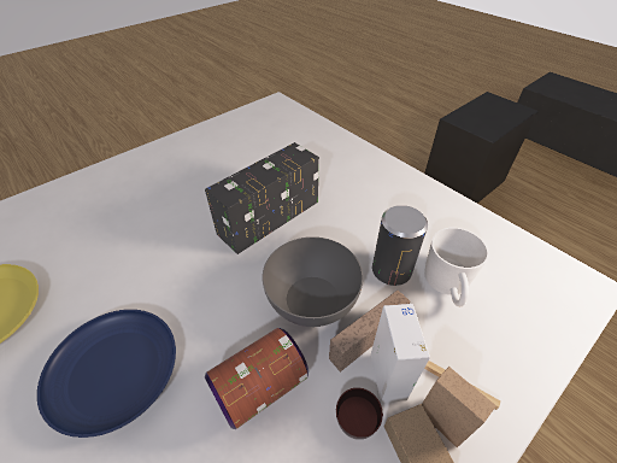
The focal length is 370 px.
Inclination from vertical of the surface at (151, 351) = 88 deg
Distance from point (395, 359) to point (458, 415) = 10 centimetres
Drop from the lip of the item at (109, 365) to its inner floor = 2 centimetres
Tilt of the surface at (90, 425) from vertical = 64 deg
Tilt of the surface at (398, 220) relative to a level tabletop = 0 deg
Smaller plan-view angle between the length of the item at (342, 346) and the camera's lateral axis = 38 deg
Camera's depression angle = 46 deg
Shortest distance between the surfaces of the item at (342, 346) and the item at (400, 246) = 4 centimetres
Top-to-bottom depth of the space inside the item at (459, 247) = 7 centimetres
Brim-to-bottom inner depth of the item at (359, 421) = 2 centimetres
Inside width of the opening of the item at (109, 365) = 16 centimetres
